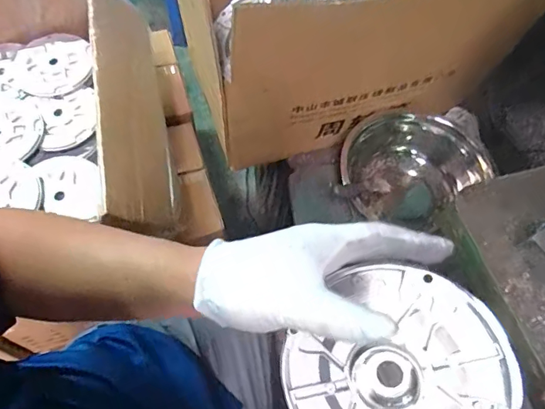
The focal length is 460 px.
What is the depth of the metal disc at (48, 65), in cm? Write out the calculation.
Edge pixels: (14, 65), (93, 65)
Real size: about 13.8 cm
Size in pixels = 93 - 14 = 79 px
Depth = focal length * real size / size in pixels = 460 * 13.8 / 79 = 80.4 cm
